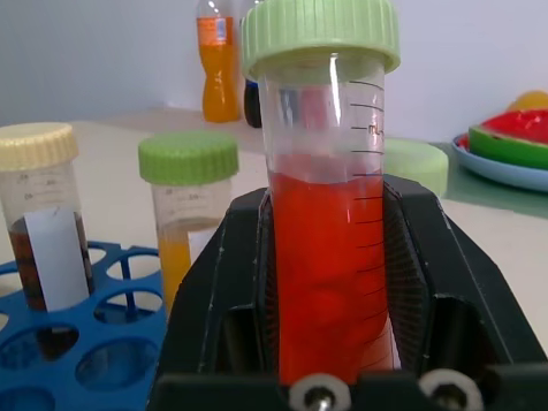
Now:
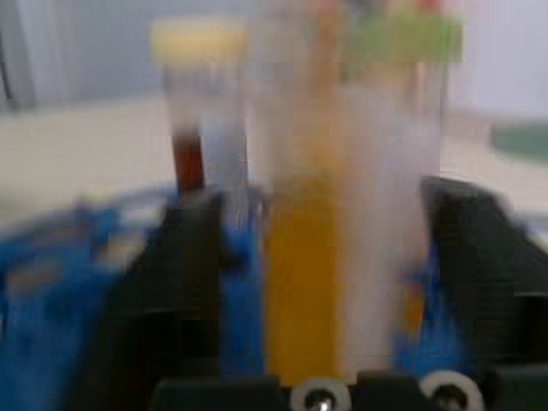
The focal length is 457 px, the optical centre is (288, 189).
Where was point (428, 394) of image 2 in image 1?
on the gripper
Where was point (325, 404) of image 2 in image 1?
on the gripper
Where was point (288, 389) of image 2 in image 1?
on the gripper
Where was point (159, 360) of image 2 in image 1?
on the gripper
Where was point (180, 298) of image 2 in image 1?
on the gripper
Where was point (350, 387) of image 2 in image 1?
on the gripper
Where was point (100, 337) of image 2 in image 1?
on the gripper
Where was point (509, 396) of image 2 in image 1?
on the gripper
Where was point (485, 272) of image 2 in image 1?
on the gripper
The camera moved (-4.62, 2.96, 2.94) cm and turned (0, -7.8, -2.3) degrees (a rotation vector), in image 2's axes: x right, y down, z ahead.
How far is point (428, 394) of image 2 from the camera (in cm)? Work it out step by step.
Match in image 1: it moves with the camera, so can't triangulate
Estimated depth: about 5.6 cm
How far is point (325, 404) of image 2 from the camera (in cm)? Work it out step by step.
Match in image 1: it moves with the camera, so can't triangulate
Estimated depth: about 5.7 cm
